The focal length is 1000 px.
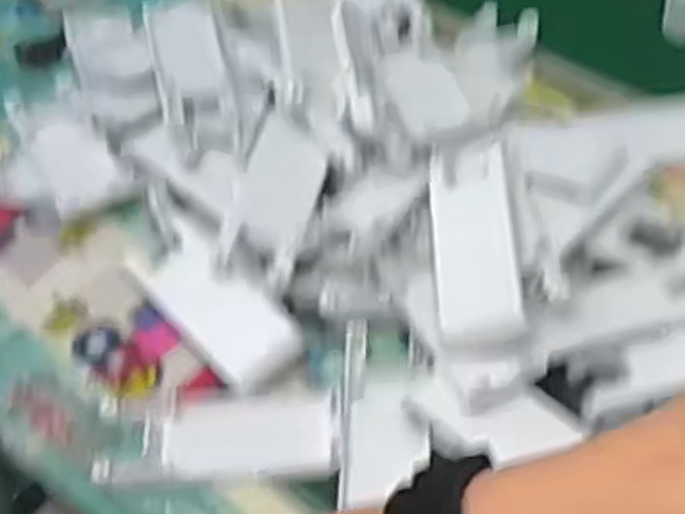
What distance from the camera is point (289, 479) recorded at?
435 mm

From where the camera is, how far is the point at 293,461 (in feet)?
1.44

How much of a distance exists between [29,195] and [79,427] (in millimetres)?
151

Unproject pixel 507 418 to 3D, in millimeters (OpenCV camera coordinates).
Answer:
(69, 68, 421)

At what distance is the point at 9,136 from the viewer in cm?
57.1

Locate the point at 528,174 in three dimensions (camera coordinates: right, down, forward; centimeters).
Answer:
(9.0, -4.0, 47.7)

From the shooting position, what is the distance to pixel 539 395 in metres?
0.42

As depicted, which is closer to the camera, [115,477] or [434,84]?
[115,477]

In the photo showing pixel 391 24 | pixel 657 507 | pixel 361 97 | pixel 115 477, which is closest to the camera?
pixel 657 507

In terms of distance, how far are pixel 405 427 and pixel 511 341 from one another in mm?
62

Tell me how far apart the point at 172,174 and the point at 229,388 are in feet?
0.42

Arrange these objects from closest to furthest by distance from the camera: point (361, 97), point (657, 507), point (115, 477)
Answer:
point (657, 507)
point (115, 477)
point (361, 97)

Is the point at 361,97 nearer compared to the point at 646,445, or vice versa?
the point at 646,445

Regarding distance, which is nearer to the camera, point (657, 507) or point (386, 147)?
point (657, 507)

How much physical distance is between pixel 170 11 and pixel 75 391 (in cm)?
24.1

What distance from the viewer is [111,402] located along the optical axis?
46.3cm

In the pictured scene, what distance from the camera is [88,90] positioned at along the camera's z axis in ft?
1.89

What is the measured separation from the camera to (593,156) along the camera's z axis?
0.49 metres

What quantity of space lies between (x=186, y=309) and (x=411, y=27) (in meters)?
0.21

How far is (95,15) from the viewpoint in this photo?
2.052 feet

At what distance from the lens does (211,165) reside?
0.53 metres

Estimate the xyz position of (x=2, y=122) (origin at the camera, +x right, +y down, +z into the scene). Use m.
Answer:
(-0.192, -0.076, 0.580)

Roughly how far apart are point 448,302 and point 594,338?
6.7 centimetres
